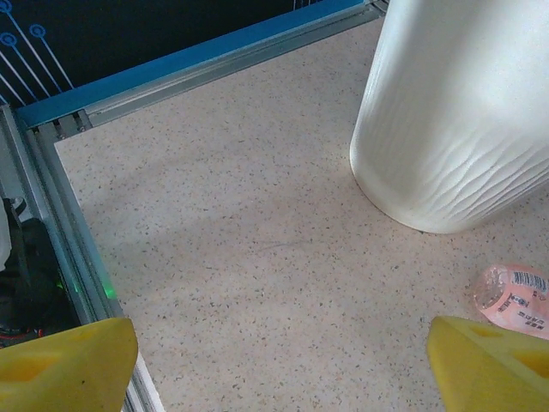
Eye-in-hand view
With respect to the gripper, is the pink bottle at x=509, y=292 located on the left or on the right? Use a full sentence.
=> Horizontally, the pink bottle at x=509, y=292 is offset from the gripper to the right.
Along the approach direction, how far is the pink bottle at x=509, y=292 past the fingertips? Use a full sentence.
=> Looking down the gripper's axis, the fingertips are behind the pink bottle at x=509, y=292 by 196 mm.
